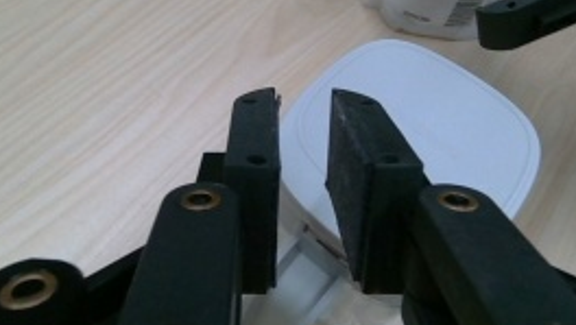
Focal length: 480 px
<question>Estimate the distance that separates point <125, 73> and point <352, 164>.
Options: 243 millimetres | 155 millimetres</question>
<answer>243 millimetres</answer>
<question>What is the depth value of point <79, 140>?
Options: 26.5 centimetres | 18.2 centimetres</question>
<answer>26.5 centimetres</answer>
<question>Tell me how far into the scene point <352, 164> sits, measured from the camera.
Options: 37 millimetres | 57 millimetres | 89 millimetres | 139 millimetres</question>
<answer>89 millimetres</answer>
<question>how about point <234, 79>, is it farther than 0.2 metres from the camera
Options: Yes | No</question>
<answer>Yes</answer>
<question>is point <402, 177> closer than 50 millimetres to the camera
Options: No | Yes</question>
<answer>No</answer>
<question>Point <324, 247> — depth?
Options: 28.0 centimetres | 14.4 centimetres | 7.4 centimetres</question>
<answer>14.4 centimetres</answer>
